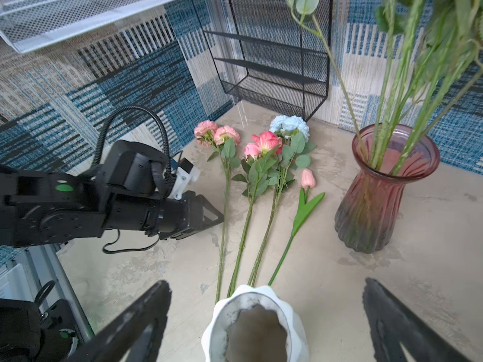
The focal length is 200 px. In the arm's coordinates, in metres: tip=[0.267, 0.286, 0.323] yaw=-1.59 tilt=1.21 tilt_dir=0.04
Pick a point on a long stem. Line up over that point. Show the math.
Long stem: pixel (279, 265)
Going straight down, the gripper lands at: (282, 326)
Error right in the picture: about -0.023 m
Error up in the picture: about 0.131 m
Picture right, in the arm's axes = (cos(yaw), sin(yaw)) = (cos(-1.59), sin(-1.59)) = (-0.019, -1.000)
Picture up, in the arm's axes = (-sin(yaw), cos(yaw)) = (1.000, -0.019)
Move = error right * picture right + error up * picture up = -0.023 * (-0.019, -1.000) + 0.131 * (1.000, -0.019) = (0.131, 0.021) m
Goal = tip + move = (0.267, 0.286) + (0.131, 0.021) = (0.398, 0.307) m
Length of the move = sqrt(0.131^2 + 0.021^2) = 0.133 m
Lined up already (within 0.02 m)? 0.133 >= 0.02, so no
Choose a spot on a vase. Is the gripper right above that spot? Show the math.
Vase: pixel (365, 216)
Going straight down, the gripper lands at: (282, 326)
Error right in the picture: about 0.131 m
Error up in the picture: about 0.159 m
Picture right, in the arm's axes = (cos(yaw), sin(yaw)) = (cos(-1.59), sin(-1.59)) = (-0.019, -1.000)
Picture up, in the arm's axes = (-sin(yaw), cos(yaw)) = (1.000, -0.019)
Move = error right * picture right + error up * picture up = 0.131 * (-0.019, -1.000) + 0.159 * (1.000, -0.019) = (0.157, -0.134) m
Goal = tip + move = (0.267, 0.286) + (0.157, -0.134) = (0.424, 0.152) m
Length of the move = sqrt(0.157^2 + (-0.134)^2) = 0.206 m
Lined up (within 0.02 m)? 0.206 >= 0.02, so no
